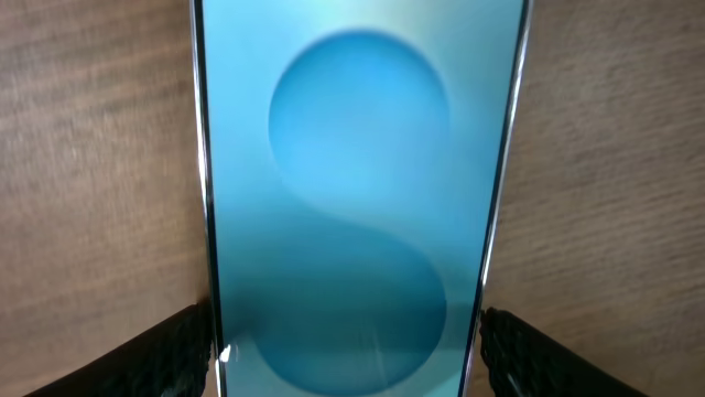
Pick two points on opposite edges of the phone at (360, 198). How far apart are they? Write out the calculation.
Real size ≈ 7.3 cm
Endpoints: (204, 198), (498, 198)
Apparent size = 498 − 204 = 294 px
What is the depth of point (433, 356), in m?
0.102
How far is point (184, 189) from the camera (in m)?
0.086
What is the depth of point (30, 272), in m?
0.088
